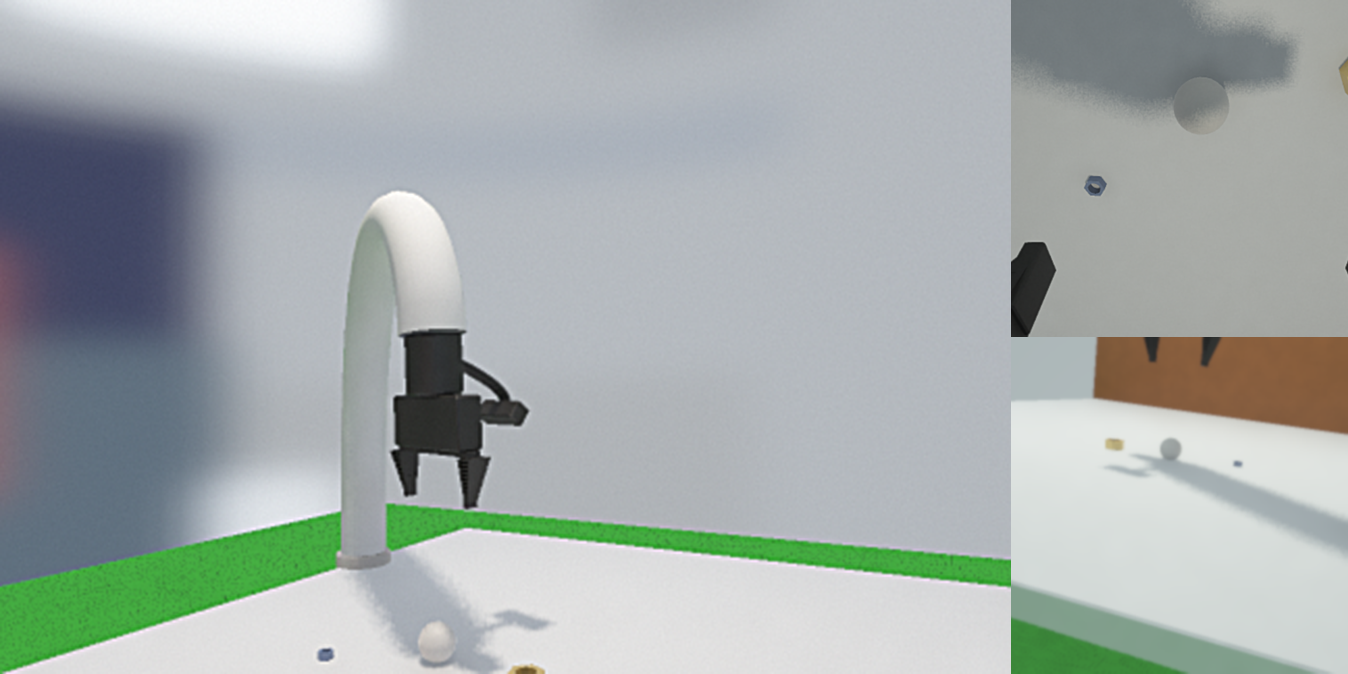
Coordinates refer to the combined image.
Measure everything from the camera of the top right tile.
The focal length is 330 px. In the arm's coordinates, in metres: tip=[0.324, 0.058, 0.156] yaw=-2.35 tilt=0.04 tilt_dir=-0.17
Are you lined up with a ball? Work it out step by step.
Ball: pixel (1200, 106)
Going straight down, the gripper lands at: (1202, 109)
Gap right in the picture: about -0.001 m
Gap up in the picture: about 0.002 m
Picture right, in the arm's axes = (cos(yaw), sin(yaw)) = (cos(-2.35), sin(-2.35)) = (-0.703, -0.711)
Picture up, in the arm's axes = (-sin(yaw), cos(yaw)) = (0.711, -0.703)
Move = gap right * picture right + gap up * picture up = -0.001 * (-0.703, -0.711) + 0.002 * (0.711, -0.703) = (0.002, -0.001) m
Goal = tip + move = (0.324, 0.058) + (0.002, -0.001) = (0.326, 0.057) m
Distance to move = sqrt(0.002^2 + (-0.001)^2) = 0.002 m
Lined up (within 0.02 m)? 0.002 < 0.02, so yes
